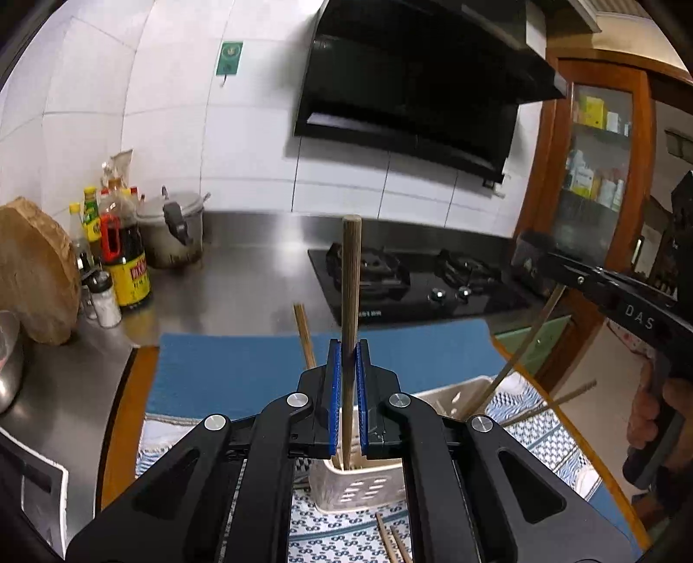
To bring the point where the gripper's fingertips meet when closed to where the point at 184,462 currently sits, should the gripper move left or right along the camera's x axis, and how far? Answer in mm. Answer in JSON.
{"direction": "left", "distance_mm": 41}

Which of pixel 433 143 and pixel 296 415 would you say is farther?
pixel 433 143

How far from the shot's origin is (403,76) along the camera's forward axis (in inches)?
26.44

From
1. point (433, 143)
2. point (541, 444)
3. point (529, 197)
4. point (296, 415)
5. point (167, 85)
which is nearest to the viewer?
point (296, 415)

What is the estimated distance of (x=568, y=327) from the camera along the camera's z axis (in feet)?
3.05

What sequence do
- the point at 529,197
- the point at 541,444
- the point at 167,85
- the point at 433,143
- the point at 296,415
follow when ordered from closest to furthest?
the point at 296,415, the point at 541,444, the point at 167,85, the point at 433,143, the point at 529,197

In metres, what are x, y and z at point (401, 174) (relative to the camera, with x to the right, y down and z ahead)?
(0.193, -0.394, 0.935)

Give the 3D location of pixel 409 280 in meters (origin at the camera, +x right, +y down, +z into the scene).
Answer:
(0.176, 0.001, 0.768)

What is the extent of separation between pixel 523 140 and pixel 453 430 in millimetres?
1466

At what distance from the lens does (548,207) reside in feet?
3.51

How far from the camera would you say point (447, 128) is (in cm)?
81.1

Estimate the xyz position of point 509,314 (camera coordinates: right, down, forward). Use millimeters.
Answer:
(516, 112, 751)

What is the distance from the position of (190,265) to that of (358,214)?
607 mm

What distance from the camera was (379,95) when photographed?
698 millimetres

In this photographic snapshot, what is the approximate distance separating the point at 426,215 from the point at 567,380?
1218mm

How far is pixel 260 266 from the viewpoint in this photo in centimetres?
75.2

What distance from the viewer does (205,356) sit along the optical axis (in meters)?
0.38

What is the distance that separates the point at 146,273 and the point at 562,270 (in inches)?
27.88

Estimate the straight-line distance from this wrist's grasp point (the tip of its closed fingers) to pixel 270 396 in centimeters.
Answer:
28.3

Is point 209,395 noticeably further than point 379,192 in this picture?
No

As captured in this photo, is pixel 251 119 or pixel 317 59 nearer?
pixel 317 59

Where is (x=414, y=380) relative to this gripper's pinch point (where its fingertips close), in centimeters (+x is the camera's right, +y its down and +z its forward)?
(11.1, 13.7, 29.5)

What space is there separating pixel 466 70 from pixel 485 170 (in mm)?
431

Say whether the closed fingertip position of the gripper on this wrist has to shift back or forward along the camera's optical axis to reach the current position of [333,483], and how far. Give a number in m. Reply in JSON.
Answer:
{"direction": "forward", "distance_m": 0.037}

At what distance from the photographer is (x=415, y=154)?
849 millimetres

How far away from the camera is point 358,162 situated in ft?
2.86

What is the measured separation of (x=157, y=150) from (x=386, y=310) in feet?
2.87
